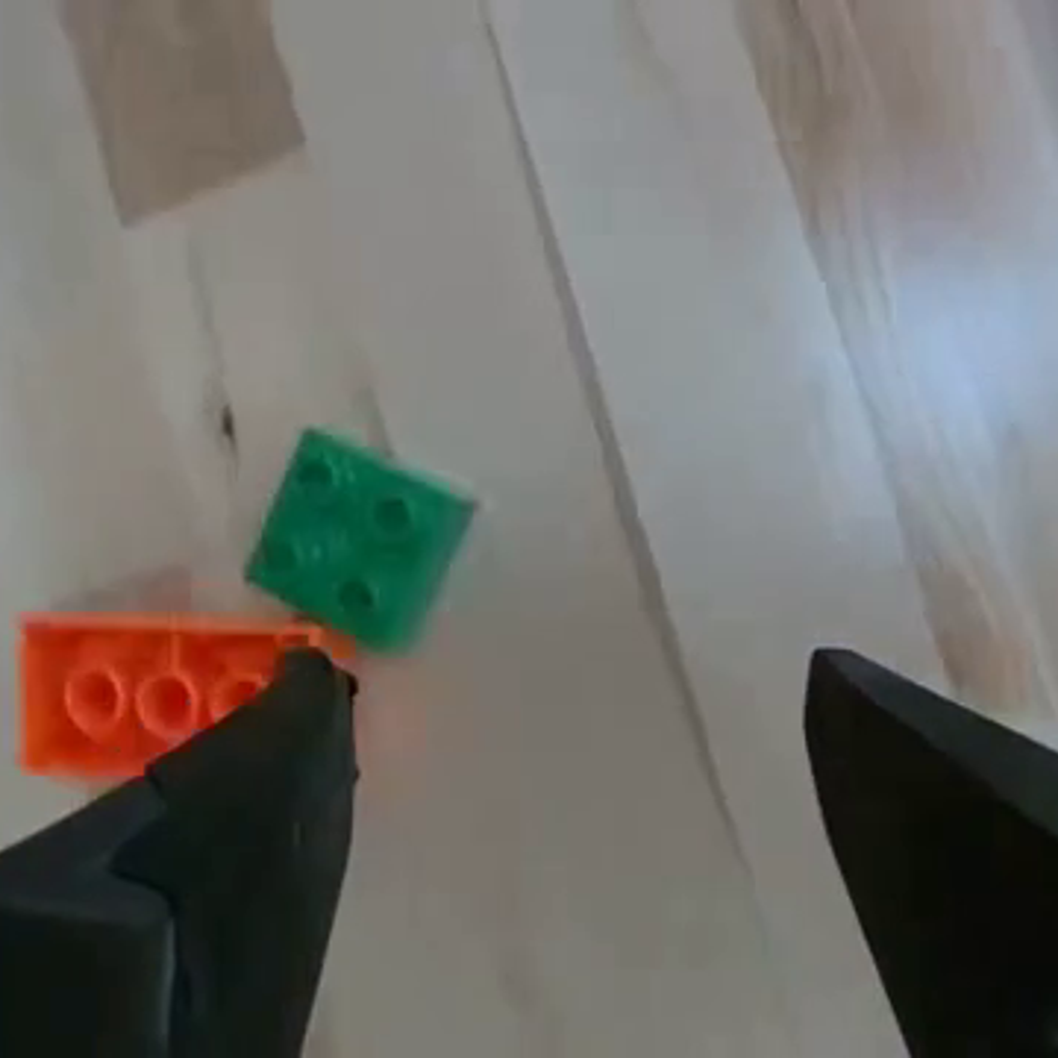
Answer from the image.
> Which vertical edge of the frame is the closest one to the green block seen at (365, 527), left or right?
left
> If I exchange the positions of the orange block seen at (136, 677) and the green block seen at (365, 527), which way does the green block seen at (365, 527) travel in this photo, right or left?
left
